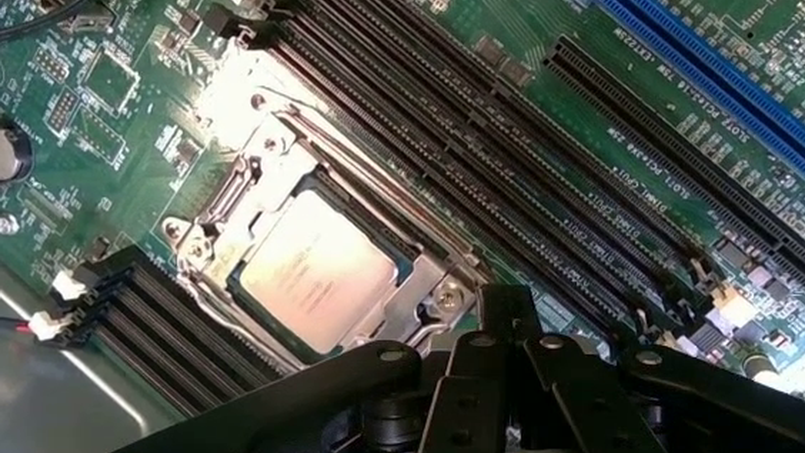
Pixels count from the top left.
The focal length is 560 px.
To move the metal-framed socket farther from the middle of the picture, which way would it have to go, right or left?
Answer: Left
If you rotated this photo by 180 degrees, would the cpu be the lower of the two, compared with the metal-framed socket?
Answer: No
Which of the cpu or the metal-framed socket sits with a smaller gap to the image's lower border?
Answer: The cpu
